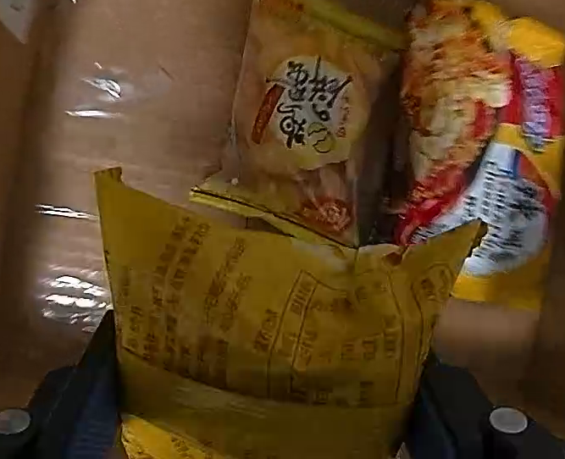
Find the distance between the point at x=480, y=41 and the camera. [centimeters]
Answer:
approx. 24.8 cm
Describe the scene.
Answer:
A gripper at the bottom of the view holds a yellow packet covered in dark printed text. Behind it, two more packaged items lie on a brown surface that looks like the inside of a cardboard box. One is a partly clear packet with a pale round label, and the other is red and yellow with a food picture.
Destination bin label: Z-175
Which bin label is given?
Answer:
Z-175
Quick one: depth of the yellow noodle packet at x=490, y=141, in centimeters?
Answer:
approx. 24.2 cm
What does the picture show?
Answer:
A gripper holding a yellow printed packet above a brown box-like surface with two other food packets on it.
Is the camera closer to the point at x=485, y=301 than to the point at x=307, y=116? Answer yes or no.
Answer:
no
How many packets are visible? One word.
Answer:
Three
